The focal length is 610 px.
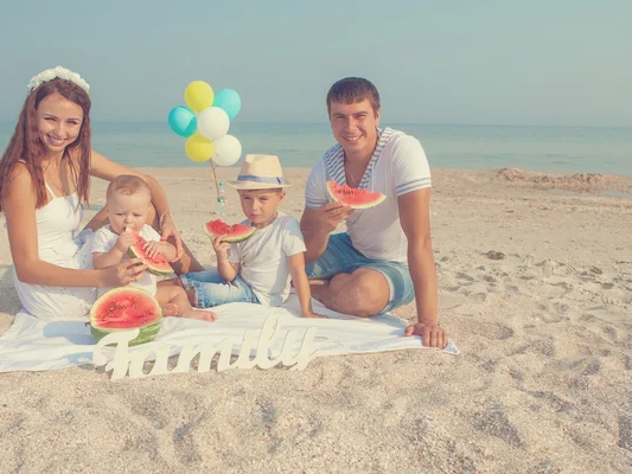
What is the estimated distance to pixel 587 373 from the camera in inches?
137

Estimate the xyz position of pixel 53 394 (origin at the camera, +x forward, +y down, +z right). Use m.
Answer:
(2.96, 0.77, -1.28)

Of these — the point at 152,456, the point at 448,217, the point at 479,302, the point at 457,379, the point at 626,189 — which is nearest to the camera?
the point at 152,456

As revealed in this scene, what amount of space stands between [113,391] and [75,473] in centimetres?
72

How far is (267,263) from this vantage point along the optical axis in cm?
445

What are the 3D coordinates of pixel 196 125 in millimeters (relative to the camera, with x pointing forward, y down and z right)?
(8862, -1642, -1754)

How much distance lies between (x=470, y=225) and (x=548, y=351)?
562 centimetres

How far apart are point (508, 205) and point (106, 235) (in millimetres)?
9053

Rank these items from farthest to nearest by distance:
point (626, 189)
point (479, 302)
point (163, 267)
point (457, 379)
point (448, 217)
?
point (626, 189) → point (448, 217) → point (479, 302) → point (163, 267) → point (457, 379)

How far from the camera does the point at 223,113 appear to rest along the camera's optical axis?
8.65 meters

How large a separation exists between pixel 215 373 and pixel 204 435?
72cm

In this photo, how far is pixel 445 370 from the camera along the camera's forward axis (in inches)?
136

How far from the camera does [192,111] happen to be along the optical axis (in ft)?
29.0

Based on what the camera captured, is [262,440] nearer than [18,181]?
Yes

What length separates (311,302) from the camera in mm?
4652

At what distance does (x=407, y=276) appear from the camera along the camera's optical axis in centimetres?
446

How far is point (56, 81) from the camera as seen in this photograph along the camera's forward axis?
3.99m

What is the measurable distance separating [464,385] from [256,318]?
1.61 m

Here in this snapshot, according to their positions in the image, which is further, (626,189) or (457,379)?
(626,189)

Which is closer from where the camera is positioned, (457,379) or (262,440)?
(262,440)

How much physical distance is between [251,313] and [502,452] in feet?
7.33

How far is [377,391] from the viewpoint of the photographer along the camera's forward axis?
3116mm

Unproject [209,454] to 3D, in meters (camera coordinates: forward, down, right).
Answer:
(2.45, 0.88, -0.43)
